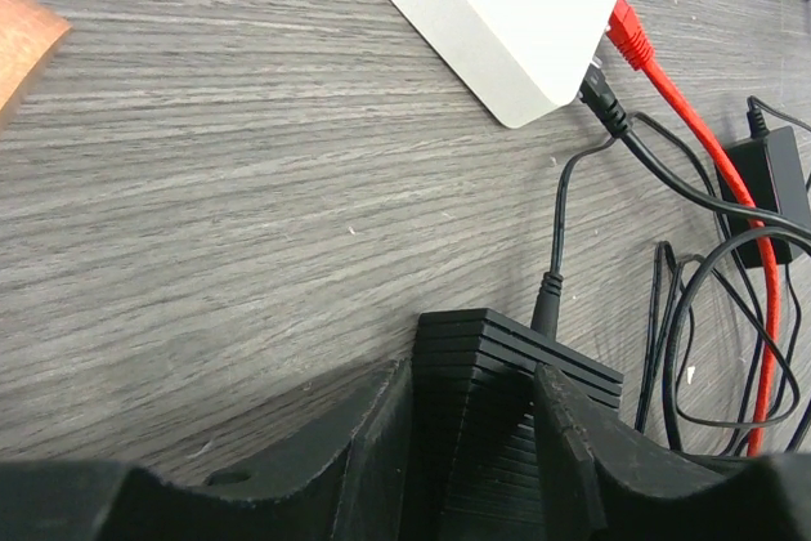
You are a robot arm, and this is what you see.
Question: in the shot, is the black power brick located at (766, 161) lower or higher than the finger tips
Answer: Higher

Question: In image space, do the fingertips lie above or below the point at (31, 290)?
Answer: Below

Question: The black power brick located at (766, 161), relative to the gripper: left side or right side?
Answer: Right

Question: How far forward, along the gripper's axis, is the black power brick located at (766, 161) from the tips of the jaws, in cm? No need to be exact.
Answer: Approximately 17 centimeters

